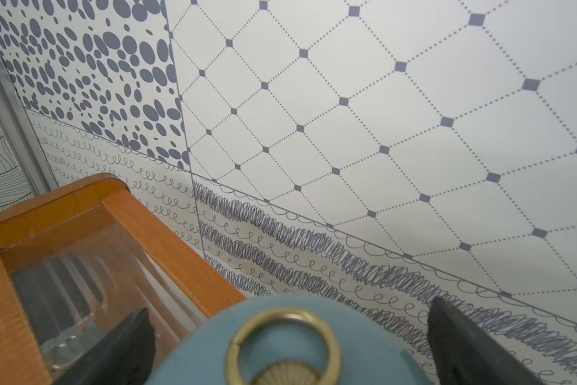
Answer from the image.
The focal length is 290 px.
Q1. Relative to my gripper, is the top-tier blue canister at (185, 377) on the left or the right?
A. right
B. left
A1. B

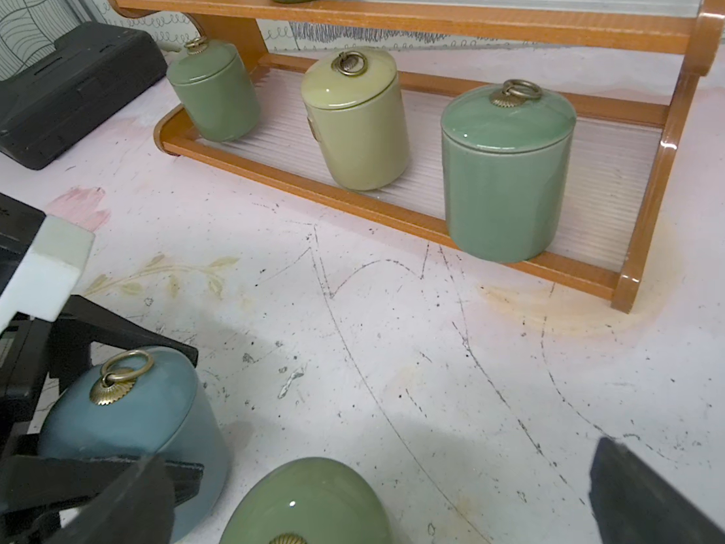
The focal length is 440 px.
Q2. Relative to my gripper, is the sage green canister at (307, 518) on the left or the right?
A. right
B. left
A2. B

